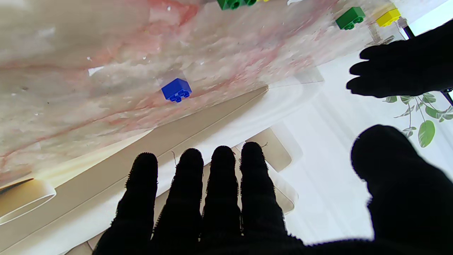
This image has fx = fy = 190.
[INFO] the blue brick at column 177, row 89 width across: 1 inch
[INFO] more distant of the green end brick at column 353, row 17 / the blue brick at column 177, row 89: the green end brick
